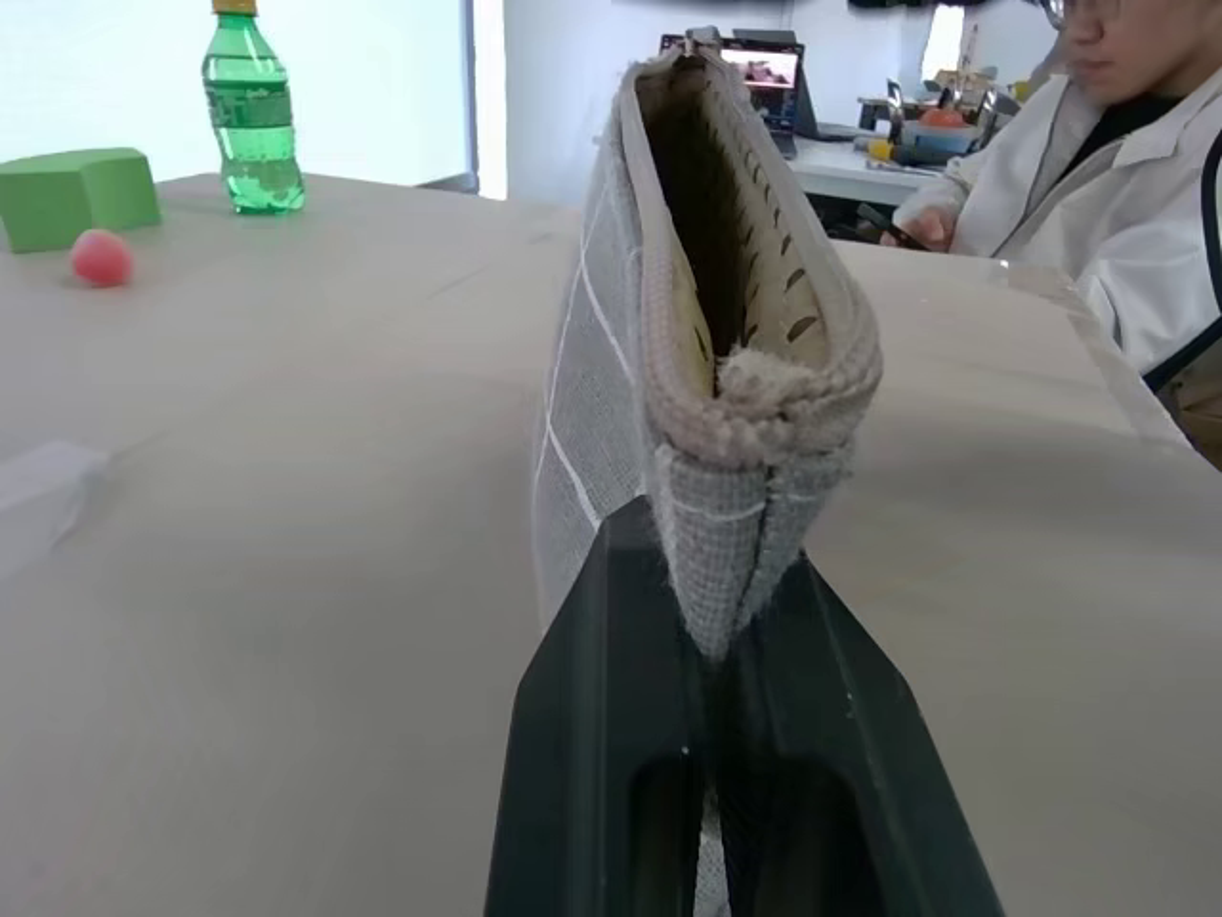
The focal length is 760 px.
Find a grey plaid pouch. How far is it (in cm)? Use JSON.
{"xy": [676, 319], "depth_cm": 6.8}
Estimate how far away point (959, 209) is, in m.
1.095
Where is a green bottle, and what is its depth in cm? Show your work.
Position in the image: (243, 71)
Endpoints: (211, 113), (288, 100)
Span in the image = √((288 − 211)² + (113 − 100)²) = 78 px
True span ≈ 5.8 cm
Distance from the camera = focal length × true span ÷ span in the image = 760 × 5.8 ÷ 78 = 56.5 cm
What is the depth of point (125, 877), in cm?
13.6
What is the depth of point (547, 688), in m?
0.063
